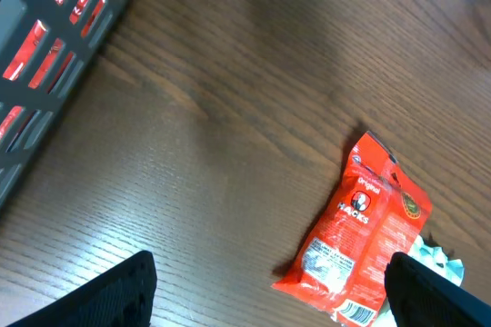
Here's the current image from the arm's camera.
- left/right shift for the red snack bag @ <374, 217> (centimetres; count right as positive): 9
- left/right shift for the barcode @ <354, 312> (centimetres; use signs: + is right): 8
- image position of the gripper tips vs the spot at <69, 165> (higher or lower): lower
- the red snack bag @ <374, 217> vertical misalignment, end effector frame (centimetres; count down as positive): 9
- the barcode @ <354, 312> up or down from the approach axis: down
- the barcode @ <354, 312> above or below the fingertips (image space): below
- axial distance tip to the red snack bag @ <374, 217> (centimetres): 15
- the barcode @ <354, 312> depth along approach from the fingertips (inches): 4
